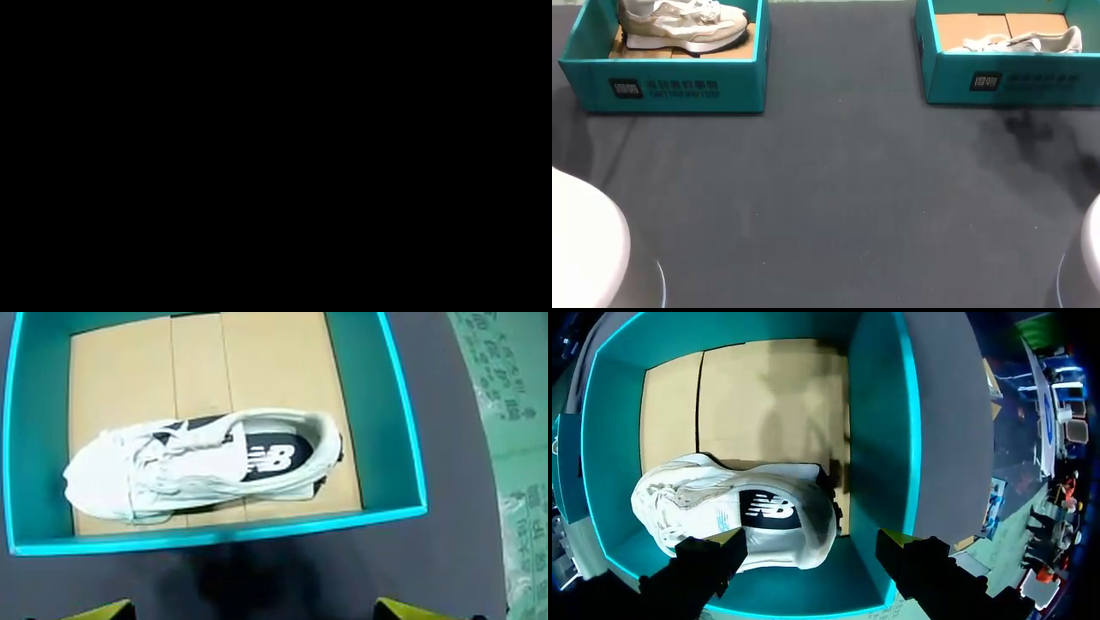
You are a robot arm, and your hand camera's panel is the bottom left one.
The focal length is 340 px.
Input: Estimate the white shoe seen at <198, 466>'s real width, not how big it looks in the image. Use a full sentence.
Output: The true width of the white shoe seen at <198, 466> is 74 millimetres.
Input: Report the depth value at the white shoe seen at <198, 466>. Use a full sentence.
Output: In this image, the depth of the white shoe seen at <198, 466> is roughly 293 millimetres.
